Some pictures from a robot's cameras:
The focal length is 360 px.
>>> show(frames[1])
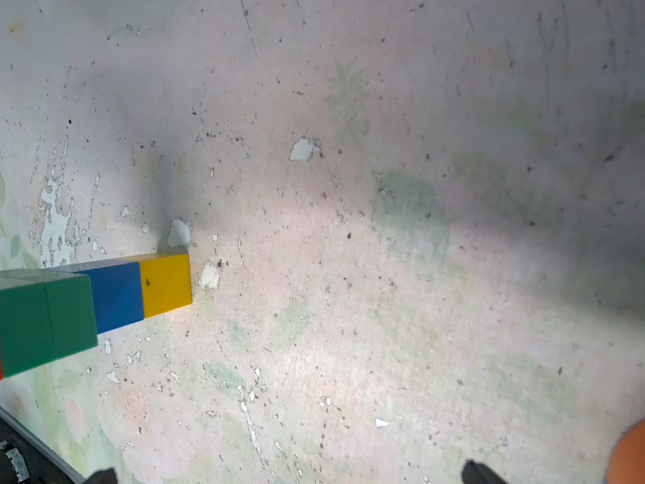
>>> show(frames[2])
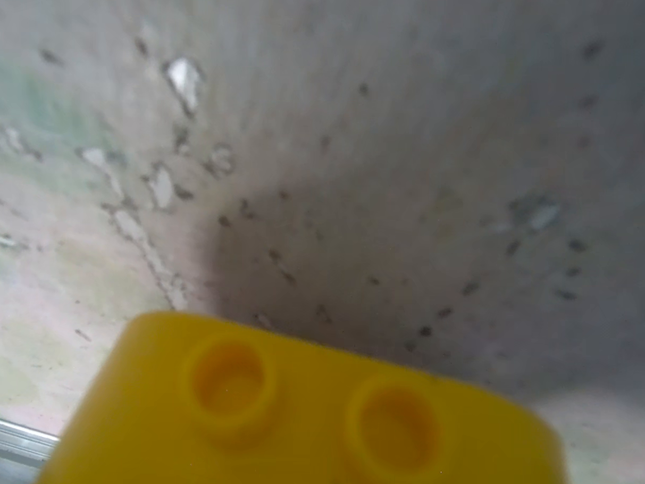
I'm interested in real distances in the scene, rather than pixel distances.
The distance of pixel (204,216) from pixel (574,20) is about 4.7 centimetres.
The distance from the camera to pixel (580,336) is 6.5 centimetres.
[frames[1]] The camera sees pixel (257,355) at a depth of 21.1 centimetres.
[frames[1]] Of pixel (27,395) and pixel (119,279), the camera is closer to pixel (119,279).
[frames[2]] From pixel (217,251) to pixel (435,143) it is 3.7 centimetres.
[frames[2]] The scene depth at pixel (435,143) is 4.6 centimetres.
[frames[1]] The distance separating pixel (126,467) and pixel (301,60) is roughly 32.1 centimetres.
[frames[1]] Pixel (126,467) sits 27.8 centimetres from the camera.
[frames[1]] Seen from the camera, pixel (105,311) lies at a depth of 17.4 centimetres.
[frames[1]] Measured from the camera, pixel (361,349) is 18.4 centimetres away.
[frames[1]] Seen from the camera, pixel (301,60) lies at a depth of 18.6 centimetres.
